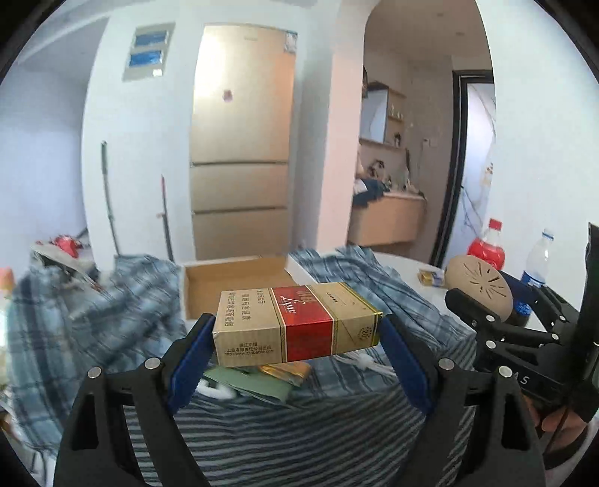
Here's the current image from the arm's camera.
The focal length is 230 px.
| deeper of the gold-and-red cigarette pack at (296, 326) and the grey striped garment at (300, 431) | grey striped garment |
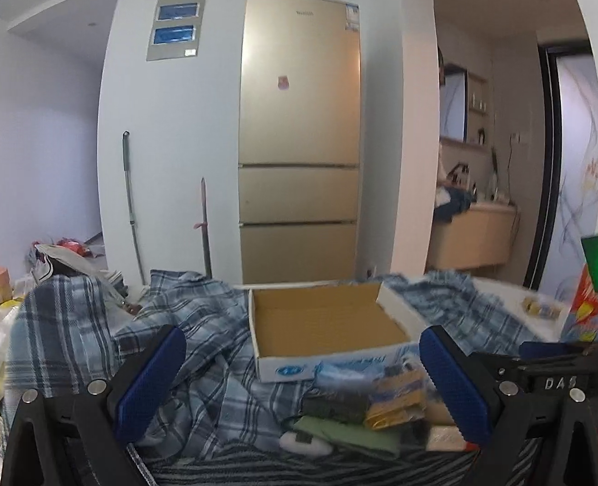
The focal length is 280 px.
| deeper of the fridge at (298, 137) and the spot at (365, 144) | spot at (365, 144) |
